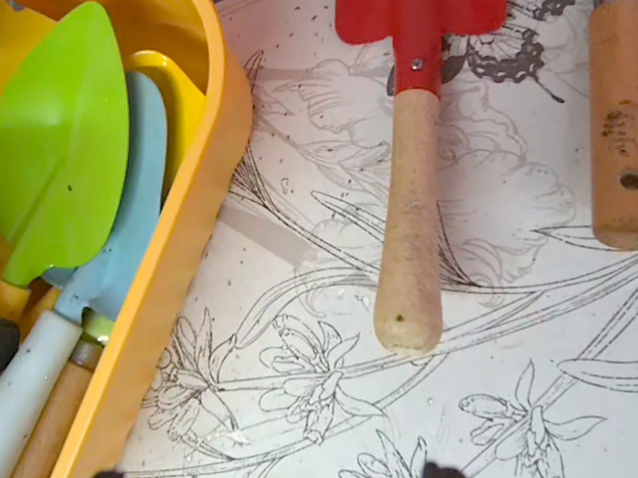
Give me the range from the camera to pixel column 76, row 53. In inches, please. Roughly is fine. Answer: approximately 10 inches
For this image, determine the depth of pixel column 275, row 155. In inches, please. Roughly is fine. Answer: approximately 11 inches
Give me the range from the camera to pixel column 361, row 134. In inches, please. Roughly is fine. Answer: approximately 11 inches
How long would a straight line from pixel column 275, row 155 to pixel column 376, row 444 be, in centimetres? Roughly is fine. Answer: approximately 11 centimetres
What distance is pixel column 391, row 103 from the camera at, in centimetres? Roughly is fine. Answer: approximately 27 centimetres
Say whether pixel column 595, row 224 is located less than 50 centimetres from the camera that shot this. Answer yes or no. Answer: yes
